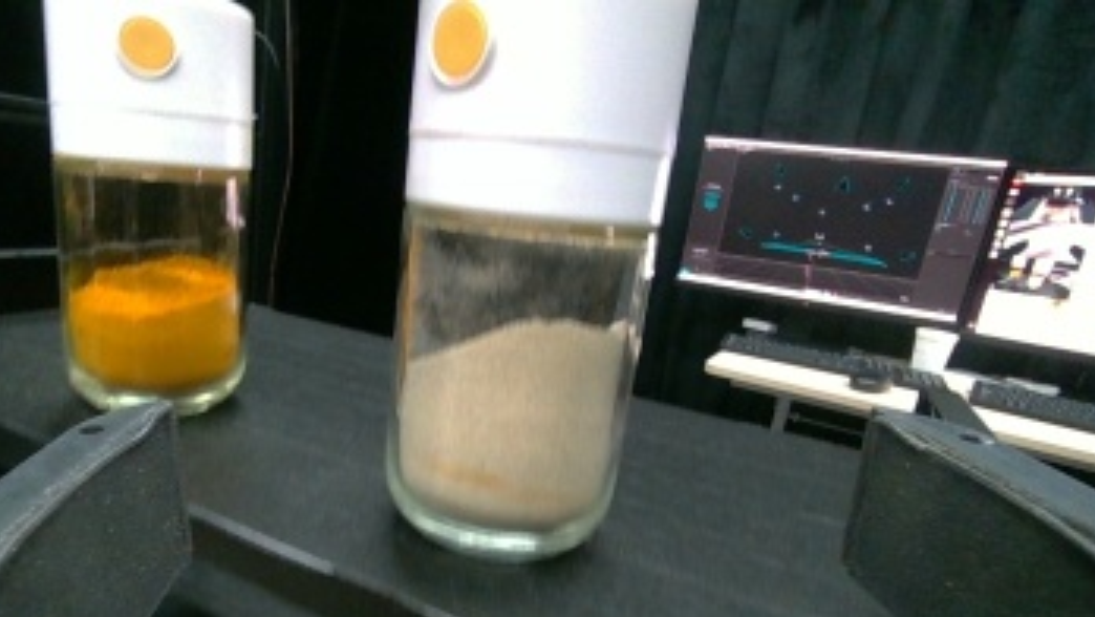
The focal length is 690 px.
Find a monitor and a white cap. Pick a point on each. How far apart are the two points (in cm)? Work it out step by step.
Monitor: pixel (835, 228), depth ≈ 159.4 cm
White cap: pixel (149, 58), depth ≈ 18.4 cm
Offset in the image plane ≈ 101.4 cm
Depth offset = 159.4 - 18.4 = 141.0 cm
Straight-line distance = sqrt(offset in the image plane^2 + depth offset^2) = sqrt(101.4^2 + 141.0^2) = 173.7 cm
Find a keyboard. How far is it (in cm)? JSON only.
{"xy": [1011, 401], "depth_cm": 128.8}
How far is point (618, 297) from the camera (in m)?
0.152
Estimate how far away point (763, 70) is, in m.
1.843
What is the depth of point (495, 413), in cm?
15.6
